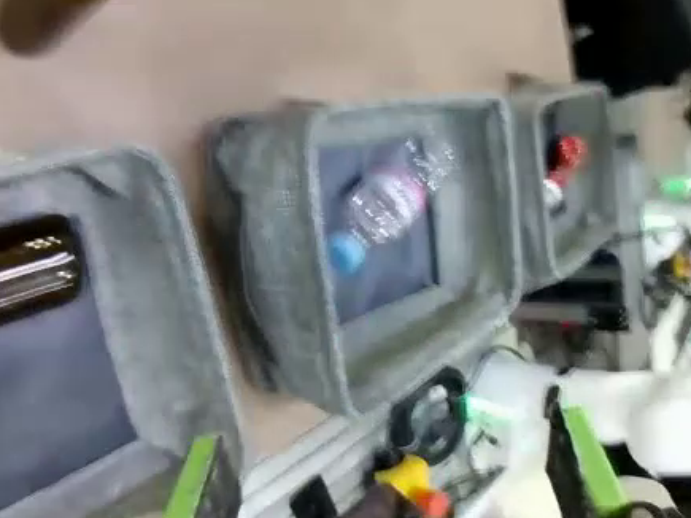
The camera is separated from point (640, 247) by sixty-nine inches.
The estimated depth of point (564, 420) from the camera is five inches.
The distance from the camera to point (253, 318) is sixteen inches.
A string stretched from point (193, 266) to point (253, 318) would measure four inches.
